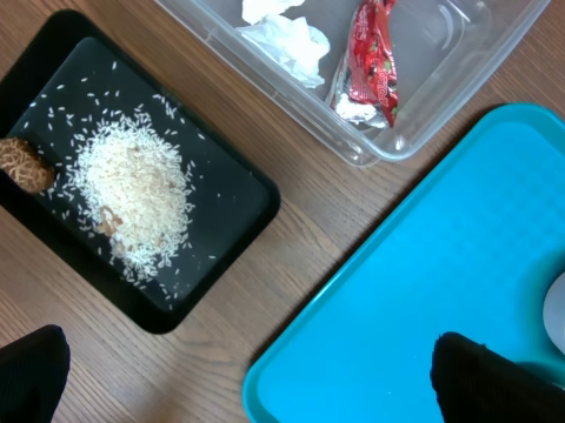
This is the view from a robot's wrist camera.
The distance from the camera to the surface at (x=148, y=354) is 0.391 m.
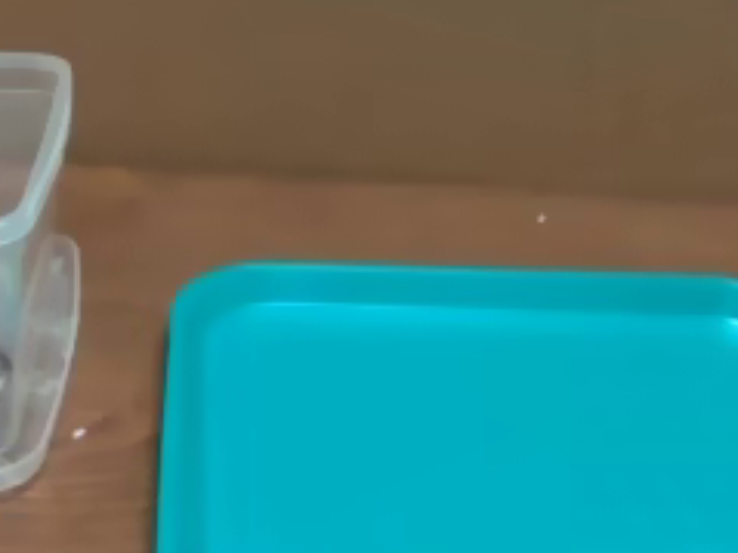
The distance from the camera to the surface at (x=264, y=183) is 0.600 m.
